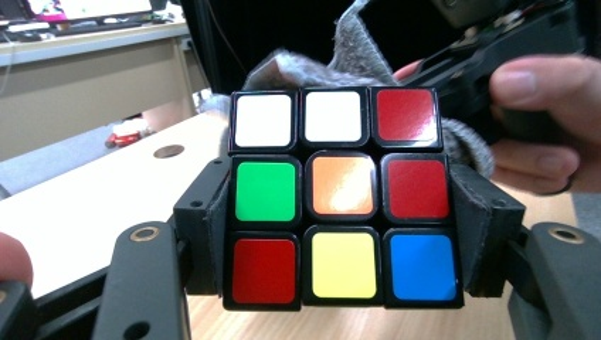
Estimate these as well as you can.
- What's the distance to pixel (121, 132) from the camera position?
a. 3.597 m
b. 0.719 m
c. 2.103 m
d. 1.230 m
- c
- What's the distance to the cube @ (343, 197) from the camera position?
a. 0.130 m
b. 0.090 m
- b
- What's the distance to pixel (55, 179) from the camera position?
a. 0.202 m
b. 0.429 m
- b
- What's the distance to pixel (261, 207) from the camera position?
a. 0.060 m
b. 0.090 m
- b
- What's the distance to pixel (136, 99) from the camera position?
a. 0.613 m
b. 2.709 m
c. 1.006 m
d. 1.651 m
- d
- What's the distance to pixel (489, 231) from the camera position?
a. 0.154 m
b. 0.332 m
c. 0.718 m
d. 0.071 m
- d
